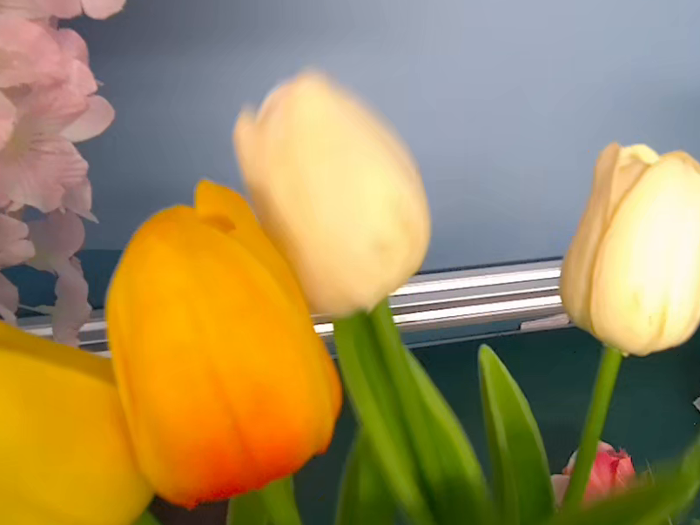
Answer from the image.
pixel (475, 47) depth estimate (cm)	36.9
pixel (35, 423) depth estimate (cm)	9.9
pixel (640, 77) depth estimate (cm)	37.8
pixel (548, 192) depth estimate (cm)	44.4
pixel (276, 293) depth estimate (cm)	9.0
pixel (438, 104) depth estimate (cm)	39.5
